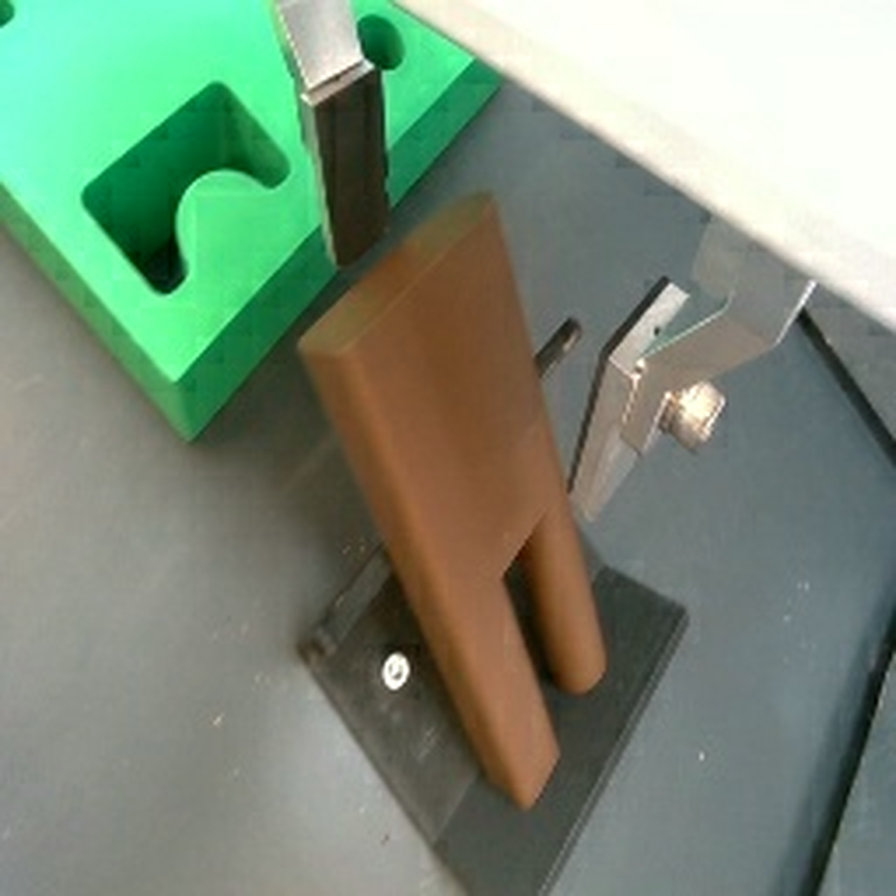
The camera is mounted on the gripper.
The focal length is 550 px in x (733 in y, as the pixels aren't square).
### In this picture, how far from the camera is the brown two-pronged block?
The depth is 13.7 cm.

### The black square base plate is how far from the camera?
The black square base plate sits about 21.2 cm away.

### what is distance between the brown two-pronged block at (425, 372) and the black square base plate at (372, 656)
About 10.8 cm.

